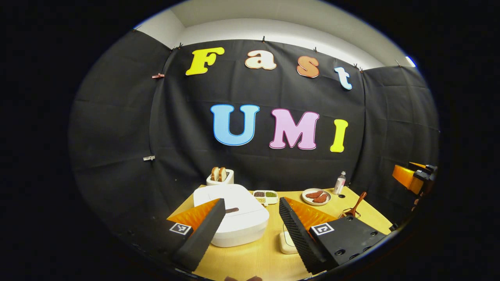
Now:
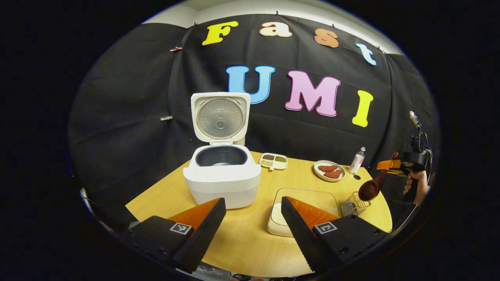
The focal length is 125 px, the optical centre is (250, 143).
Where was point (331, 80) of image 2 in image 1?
[311, 115]
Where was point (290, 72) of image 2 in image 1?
[273, 111]
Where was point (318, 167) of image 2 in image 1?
[305, 195]
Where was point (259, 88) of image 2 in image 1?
[244, 128]
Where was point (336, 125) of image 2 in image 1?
[316, 155]
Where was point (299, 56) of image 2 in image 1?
[282, 91]
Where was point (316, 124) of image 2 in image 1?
[298, 158]
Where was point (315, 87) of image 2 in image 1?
[296, 124]
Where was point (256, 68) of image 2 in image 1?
[241, 108]
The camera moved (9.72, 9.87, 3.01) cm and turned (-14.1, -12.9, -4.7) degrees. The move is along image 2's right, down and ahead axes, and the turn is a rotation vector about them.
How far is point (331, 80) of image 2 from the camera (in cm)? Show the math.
In image 1: (311, 115)
Lens distortion: too large to triangulate
Depth by eye ~ 58.2 cm
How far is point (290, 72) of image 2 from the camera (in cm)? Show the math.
In image 1: (273, 111)
Lens distortion: too large to triangulate
Depth by eye ~ 63.6 cm
